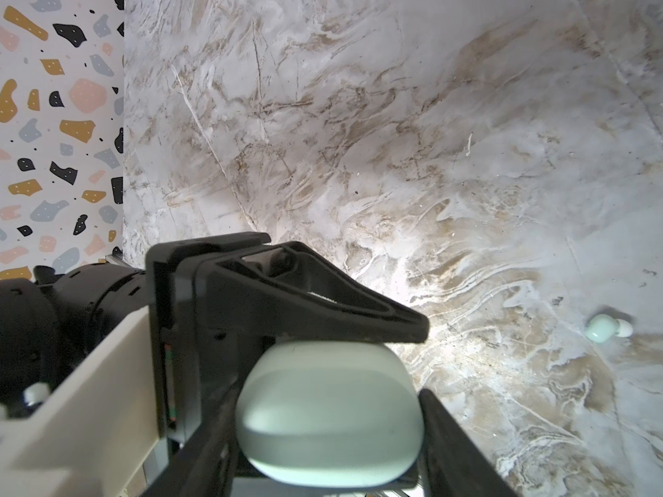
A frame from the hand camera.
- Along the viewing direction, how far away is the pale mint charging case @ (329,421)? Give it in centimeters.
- 8.4 cm or so.
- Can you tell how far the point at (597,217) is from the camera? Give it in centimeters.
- It's 21.6 cm away.
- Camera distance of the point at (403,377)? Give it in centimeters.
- Depth: 9.2 cm.
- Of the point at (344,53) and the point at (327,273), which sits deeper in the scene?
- The point at (344,53) is further away.
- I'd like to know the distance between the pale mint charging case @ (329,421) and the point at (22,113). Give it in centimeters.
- Approximately 71.1 cm.
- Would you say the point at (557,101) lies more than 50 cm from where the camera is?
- no
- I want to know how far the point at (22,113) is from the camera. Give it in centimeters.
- The depth is 47.1 cm.
